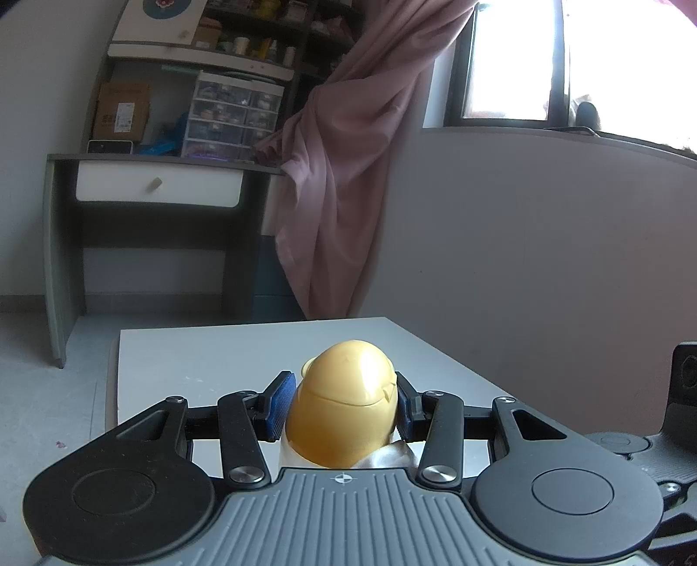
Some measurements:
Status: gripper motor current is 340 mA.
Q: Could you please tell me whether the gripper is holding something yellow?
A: Yes, it is.
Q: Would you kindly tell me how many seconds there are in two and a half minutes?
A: There are 150 seconds in two and a half minutes.
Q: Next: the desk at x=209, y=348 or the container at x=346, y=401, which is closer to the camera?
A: the container
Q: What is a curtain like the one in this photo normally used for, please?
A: Covering a window
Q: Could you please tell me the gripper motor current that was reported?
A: The reported gripper motor current is 340 mA.
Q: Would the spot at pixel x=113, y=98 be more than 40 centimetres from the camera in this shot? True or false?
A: true
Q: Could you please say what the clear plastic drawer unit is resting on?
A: The desk with the white drawer
